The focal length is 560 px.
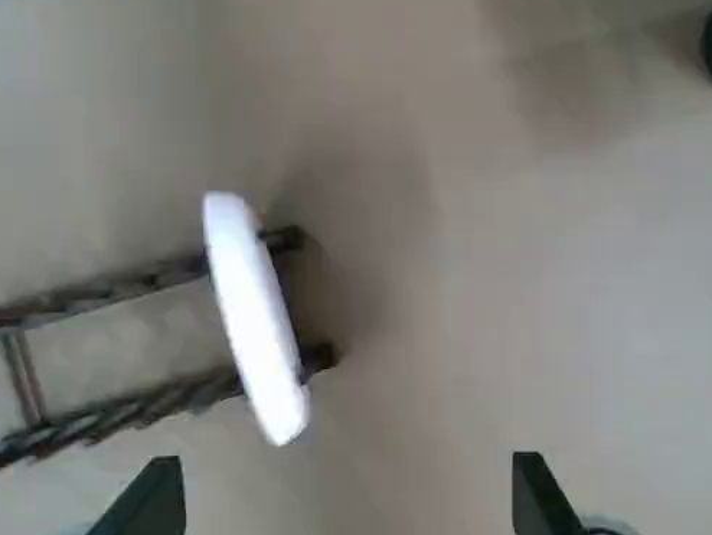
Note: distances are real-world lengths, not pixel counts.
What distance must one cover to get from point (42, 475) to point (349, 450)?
270mm

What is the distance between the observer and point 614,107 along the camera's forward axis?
0.500 meters

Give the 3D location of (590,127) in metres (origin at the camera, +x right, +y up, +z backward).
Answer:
(0.215, 0.129, -0.500)

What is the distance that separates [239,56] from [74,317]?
274 millimetres

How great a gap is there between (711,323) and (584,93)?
244 millimetres

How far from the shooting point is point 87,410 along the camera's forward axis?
501 mm

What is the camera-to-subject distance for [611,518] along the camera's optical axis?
49.7 cm

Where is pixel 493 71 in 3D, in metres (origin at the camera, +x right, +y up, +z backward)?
(0.126, 0.179, -0.501)

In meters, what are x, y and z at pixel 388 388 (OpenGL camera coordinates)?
(0.029, -0.108, -0.500)

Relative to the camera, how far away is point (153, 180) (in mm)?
502

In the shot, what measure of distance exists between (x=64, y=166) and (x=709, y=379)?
24.25 inches

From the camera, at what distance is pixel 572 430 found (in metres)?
0.499

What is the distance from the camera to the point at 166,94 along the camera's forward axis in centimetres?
50.3

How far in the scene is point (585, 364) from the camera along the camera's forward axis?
0.499m

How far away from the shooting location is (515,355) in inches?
19.67

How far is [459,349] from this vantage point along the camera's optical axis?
1.641ft

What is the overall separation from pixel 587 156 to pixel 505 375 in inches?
8.43

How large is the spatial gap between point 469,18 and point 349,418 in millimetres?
379
